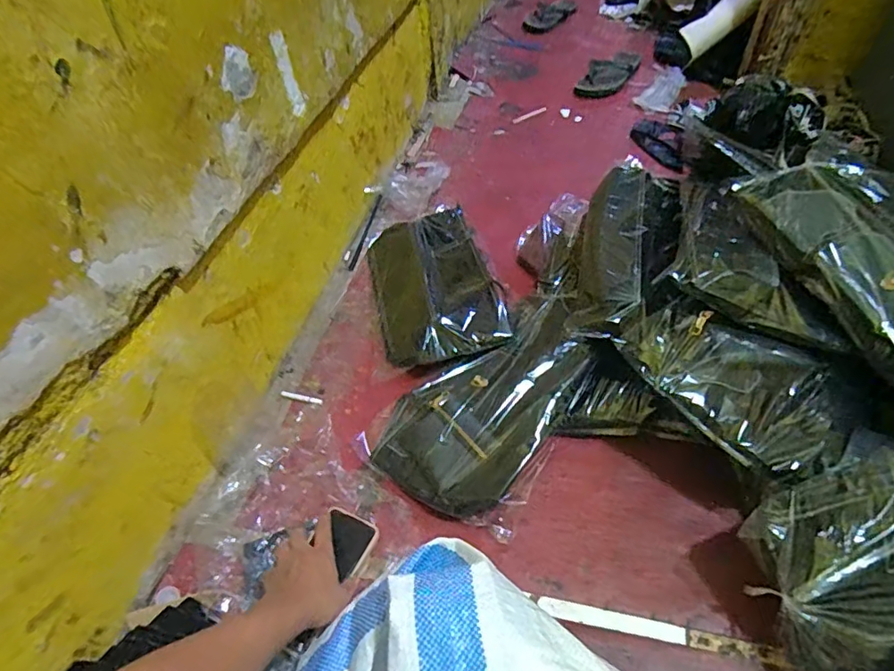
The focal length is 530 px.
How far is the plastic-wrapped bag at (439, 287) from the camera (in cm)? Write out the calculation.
Edges: (418, 218), (453, 359)
Physical size ≈ 25.7 cm
Size in the image = √((453 − 418)² + (359 − 218)²) = 145 px
Depth = focal length × physical size / size in the image = 530 × 25.7 / 145 = 93.9 cm
